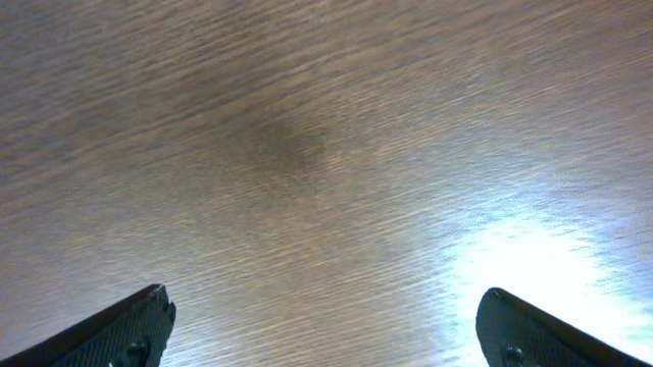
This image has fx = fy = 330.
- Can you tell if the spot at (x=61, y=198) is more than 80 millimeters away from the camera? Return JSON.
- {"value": true}
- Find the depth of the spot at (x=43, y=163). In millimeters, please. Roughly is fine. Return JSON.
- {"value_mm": 159}
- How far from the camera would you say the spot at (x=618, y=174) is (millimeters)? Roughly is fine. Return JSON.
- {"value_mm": 156}
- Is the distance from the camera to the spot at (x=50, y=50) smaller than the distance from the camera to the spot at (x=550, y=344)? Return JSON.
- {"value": false}
